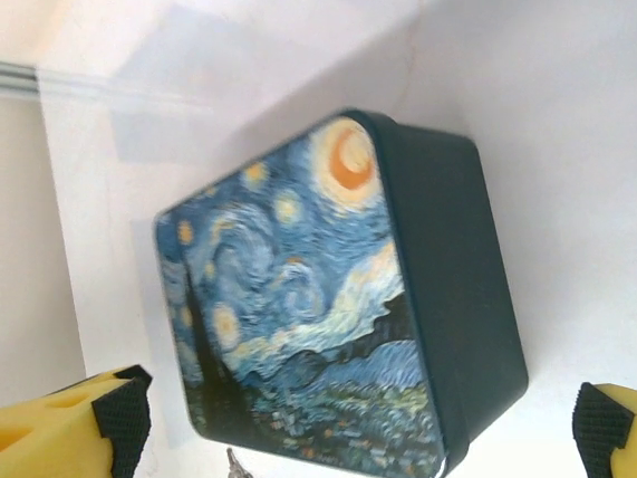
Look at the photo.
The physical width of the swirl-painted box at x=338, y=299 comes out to 12.6 cm.
